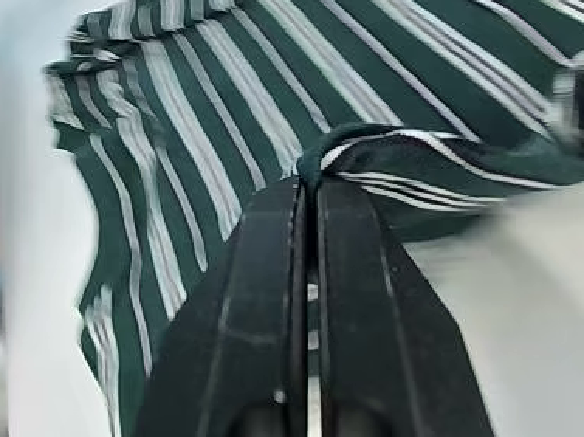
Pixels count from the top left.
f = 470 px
The distance between the camera and pixel (257, 79) comes out to 23.2 centimeters.
The distance between the camera and pixel (377, 89) comes out to 18.7 centimeters.
The distance from the camera to pixel (208, 183) minus the distance to pixel (460, 45) comes out to 6.1 centimeters.
Comparing pixel (336, 146) and pixel (14, 285), the more distant object is pixel (14, 285).
Pixel (127, 11) sits 31.7 centimeters from the camera.
